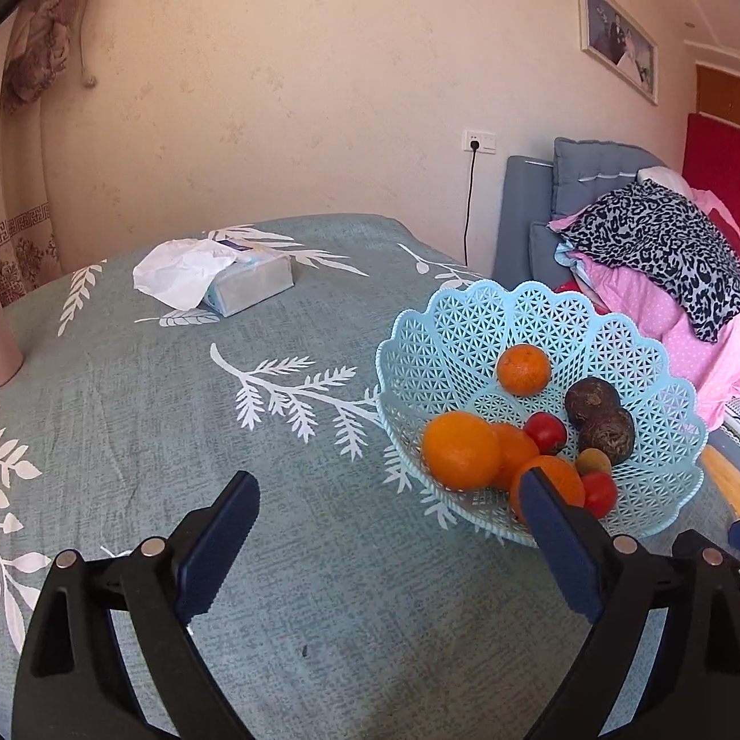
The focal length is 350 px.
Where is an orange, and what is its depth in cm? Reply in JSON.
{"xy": [460, 448], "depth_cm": 15.4}
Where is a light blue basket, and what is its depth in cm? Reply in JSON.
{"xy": [438, 361], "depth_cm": 24.8}
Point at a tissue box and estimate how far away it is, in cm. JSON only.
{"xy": [257, 276], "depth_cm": 32.5}
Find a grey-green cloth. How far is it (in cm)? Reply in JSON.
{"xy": [356, 617], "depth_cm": 13.3}
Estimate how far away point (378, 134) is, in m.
0.970
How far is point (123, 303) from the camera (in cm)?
33.4
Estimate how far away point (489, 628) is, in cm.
12.8
